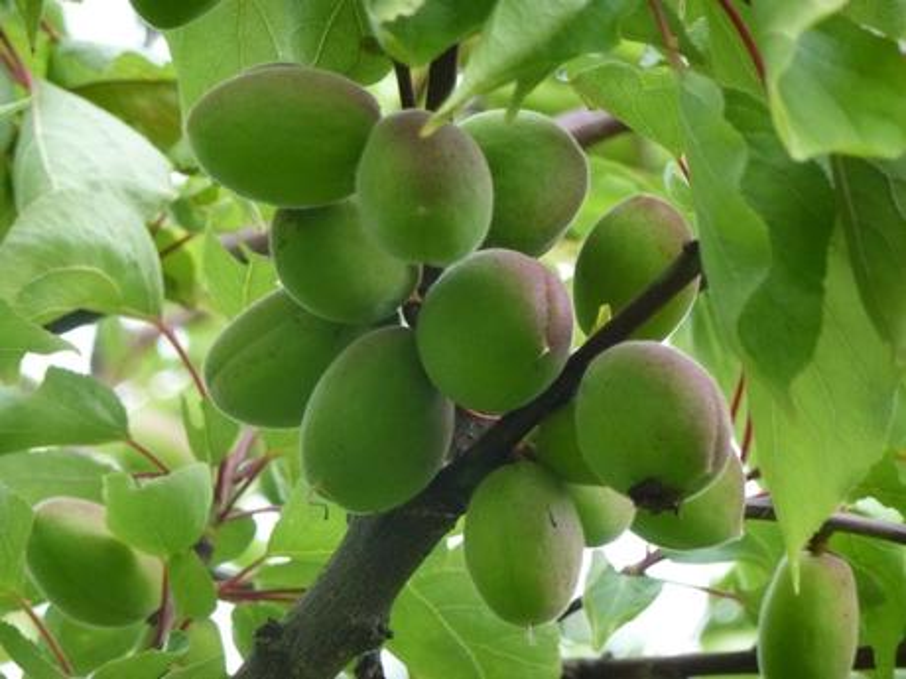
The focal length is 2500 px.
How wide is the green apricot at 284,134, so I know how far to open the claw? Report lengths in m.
0.028
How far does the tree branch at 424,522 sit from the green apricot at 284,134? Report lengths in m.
0.088
